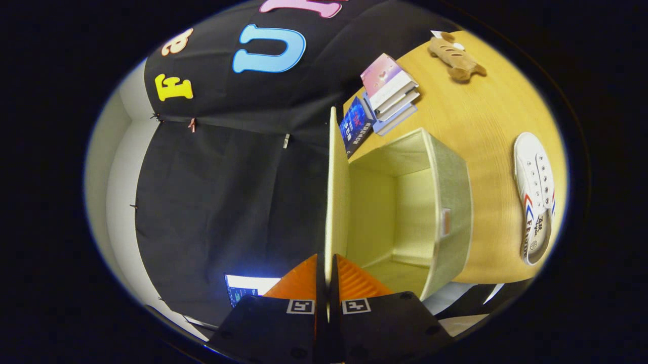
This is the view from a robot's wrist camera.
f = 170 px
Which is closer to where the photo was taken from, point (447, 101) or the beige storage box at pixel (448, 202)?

The beige storage box at pixel (448, 202).

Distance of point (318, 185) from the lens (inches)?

I'd say 42.2 inches.

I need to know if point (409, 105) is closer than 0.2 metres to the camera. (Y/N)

N

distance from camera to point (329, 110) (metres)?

It's roughly 0.894 metres from the lens.

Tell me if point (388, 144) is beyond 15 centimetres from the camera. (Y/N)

Y

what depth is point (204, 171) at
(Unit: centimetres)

80.5 centimetres, roughly.

